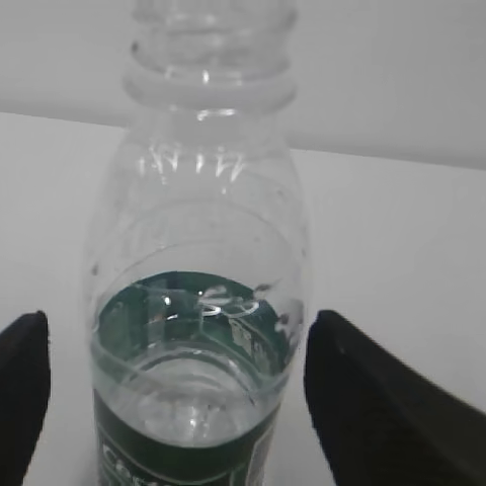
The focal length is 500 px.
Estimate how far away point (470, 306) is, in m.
0.268
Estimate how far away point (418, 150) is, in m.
0.415
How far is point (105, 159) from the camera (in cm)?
38.3
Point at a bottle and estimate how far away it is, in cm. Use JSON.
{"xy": [195, 260], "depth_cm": 28.9}
